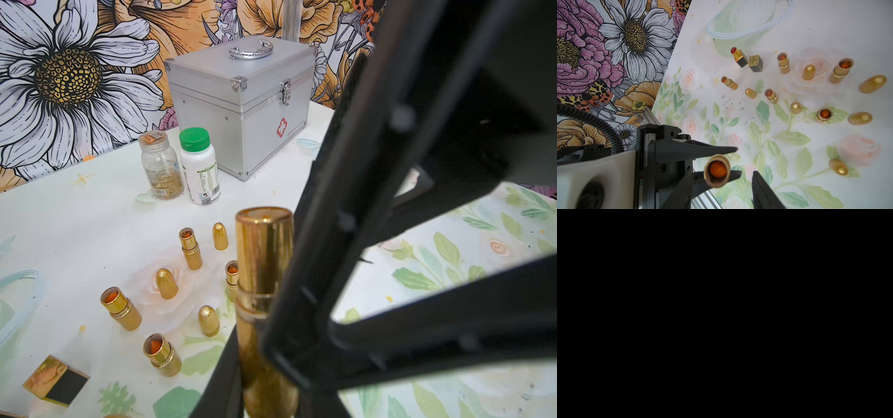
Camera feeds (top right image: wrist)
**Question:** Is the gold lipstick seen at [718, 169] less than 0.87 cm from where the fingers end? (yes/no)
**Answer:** No

